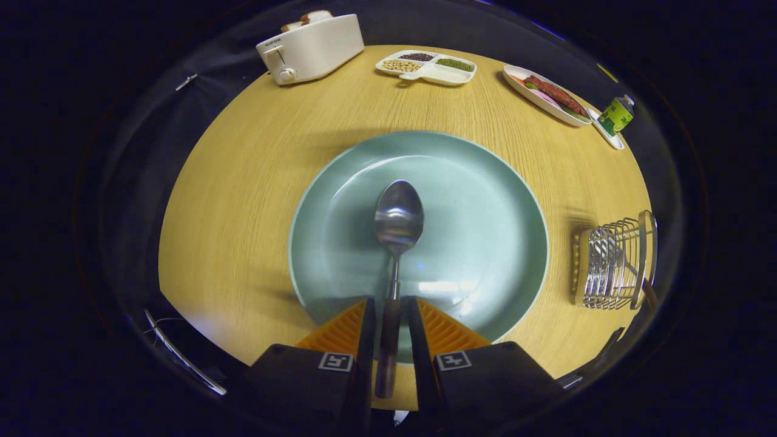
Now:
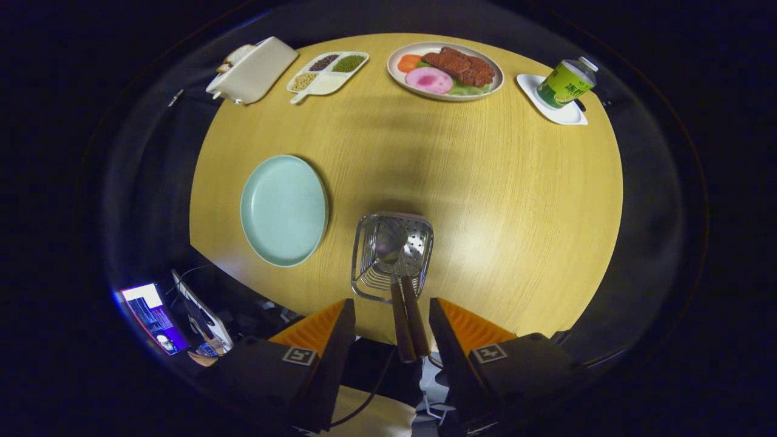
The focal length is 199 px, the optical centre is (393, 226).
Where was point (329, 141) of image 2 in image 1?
[485, 133]
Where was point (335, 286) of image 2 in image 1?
hidden
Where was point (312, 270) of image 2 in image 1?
hidden
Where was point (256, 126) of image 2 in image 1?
[318, 104]
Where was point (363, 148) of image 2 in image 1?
[532, 150]
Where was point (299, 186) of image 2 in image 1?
[462, 187]
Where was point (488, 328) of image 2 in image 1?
on the gripper
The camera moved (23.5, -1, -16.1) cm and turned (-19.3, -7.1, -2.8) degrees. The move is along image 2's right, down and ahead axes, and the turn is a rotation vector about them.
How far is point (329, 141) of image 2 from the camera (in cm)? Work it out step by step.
In image 1: (485, 133)
Lens distortion: too large to triangulate
Estimated depth ≈ 28.4 cm
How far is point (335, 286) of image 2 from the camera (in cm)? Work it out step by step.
In image 1: hidden, so can't triangulate
Estimated depth ≈ 31.3 cm
